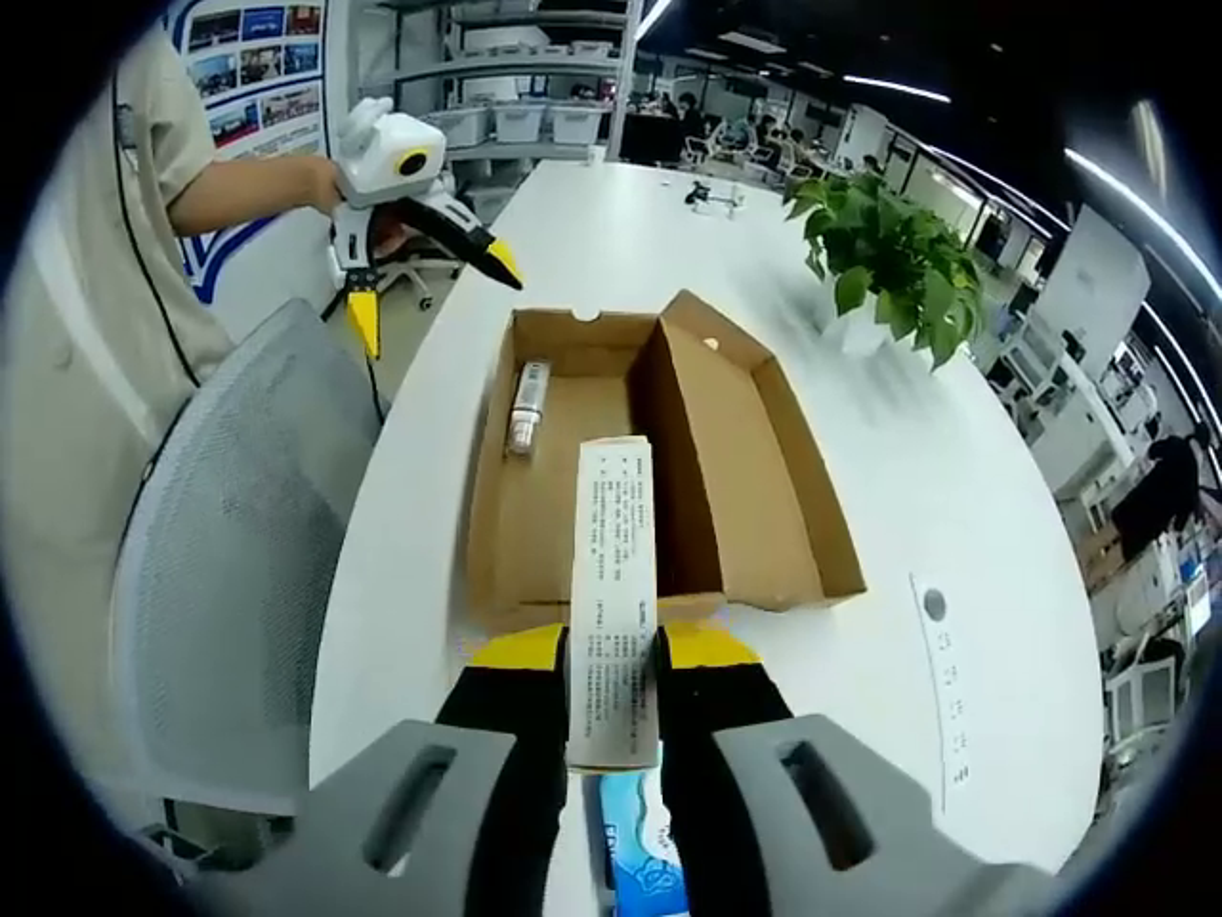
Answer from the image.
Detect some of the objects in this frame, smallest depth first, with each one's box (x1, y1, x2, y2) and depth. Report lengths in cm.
open brown cardboard box: [468, 290, 865, 632]; 29.2 cm
white tube: [506, 361, 550, 457]; 37.6 cm
green potted plant: [785, 174, 981, 369]; 40.6 cm
metal shelf: [447, 141, 590, 162]; 169.4 cm

